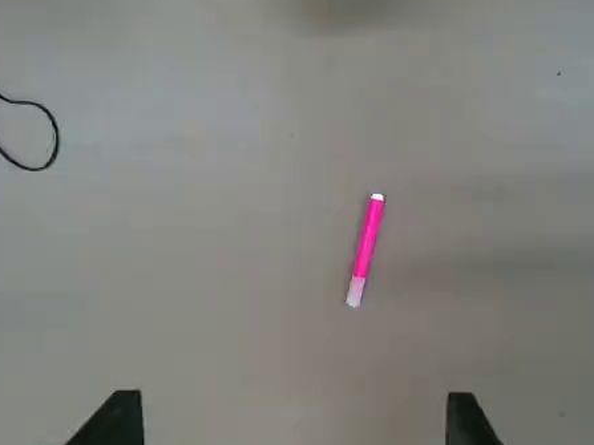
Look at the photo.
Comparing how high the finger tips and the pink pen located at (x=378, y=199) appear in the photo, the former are lower.
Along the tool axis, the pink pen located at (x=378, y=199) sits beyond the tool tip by 42.5cm.
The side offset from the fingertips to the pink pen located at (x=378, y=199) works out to 5.9cm to the right.
